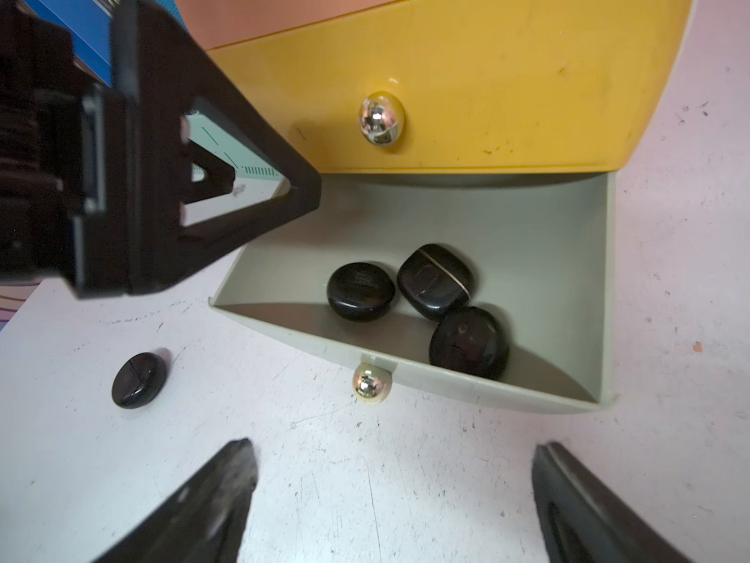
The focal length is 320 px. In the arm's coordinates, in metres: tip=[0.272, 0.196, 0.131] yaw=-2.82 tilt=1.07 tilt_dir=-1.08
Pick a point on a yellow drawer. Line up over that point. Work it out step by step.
Yellow drawer: at (528, 85)
Spot straight below the gripper: (460, 483)
Error right in the picture ≈ 0.062 m
Error up in the picture ≈ 0.125 m
Picture right, in the arm's axes = (cos(yaw), sin(yaw)) = (cos(-2.82), sin(-2.82)) = (-0.949, -0.316)
Picture up, in the arm's axes = (-sin(yaw), cos(yaw)) = (0.316, -0.949)
Move = error right × picture right + error up × picture up = 0.062 × (-0.949, -0.316) + 0.125 × (0.316, -0.949) = (-0.019, -0.138) m
Goal = tip + move = (0.272, 0.196) + (-0.019, -0.138) = (0.253, 0.058) m
Distance to move = √((-0.019)² + (-0.138)²) = 0.139 m
Lined up to begin with (within 0.02 m)? 0.139 ≥ 0.02, so no
